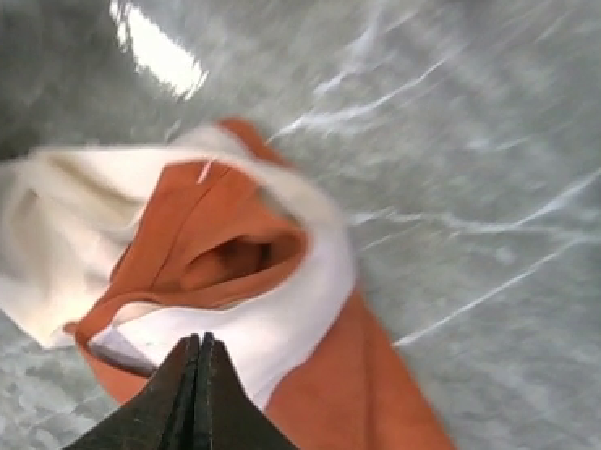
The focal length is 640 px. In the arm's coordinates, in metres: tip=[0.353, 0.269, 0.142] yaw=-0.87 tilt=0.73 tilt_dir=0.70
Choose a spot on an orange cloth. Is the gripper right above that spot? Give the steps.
Orange cloth: pixel (213, 246)
Going straight down, the gripper lands at: (206, 316)
Offset right in the picture ≈ 0.001 m
Offset up in the picture ≈ 0.020 m
Picture right, in the arm's axes = (cos(yaw), sin(yaw)) = (cos(-0.87), sin(-0.87)) = (0.645, -0.764)
Picture up, in the arm's axes = (-sin(yaw), cos(yaw)) = (0.764, 0.645)
Move = offset right × picture right + offset up × picture up = 0.001 × (0.645, -0.764) + 0.020 × (0.764, 0.645) = (0.016, 0.012) m
Target = tip + move = (0.353, 0.269) + (0.016, 0.012) = (0.369, 0.281) m
Distance to move = √(0.016² + 0.012²) = 0.02000 m
Lined up (within 0.02 m)? 0.02000 ≥ 0.02, so no
